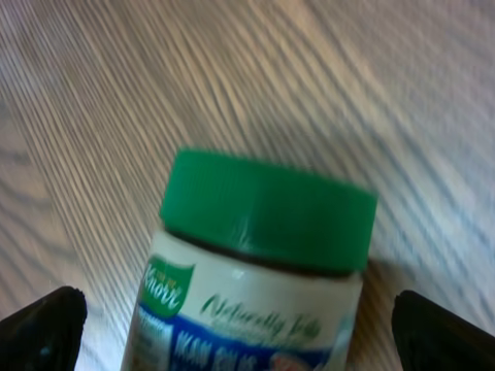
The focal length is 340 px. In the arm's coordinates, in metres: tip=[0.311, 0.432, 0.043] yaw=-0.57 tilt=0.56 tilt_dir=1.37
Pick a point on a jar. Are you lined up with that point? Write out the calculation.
Jar: pixel (263, 259)
Where the gripper would land: (243, 306)
Offset right in the picture ≈ 0.008 m
Offset up in the picture ≈ 0.016 m
Picture right, in the arm's axes = (cos(yaw), sin(yaw)) = (cos(-0.57), sin(-0.57)) = (0.842, -0.540)
Picture up, in the arm's axes = (-sin(yaw), cos(yaw)) = (0.540, 0.842)
Move = offset right × picture right + offset up × picture up = 0.008 × (0.842, -0.540) + 0.016 × (0.540, 0.842) = (0.015, 0.009) m
Target = tip + move = (0.311, 0.432) + (0.015, 0.009) = (0.326, 0.441) m
Distance to move = √(0.015² + 0.009²) = 0.017 m
Lined up (within 0.02 m)? 0.017 < 0.02, so yes
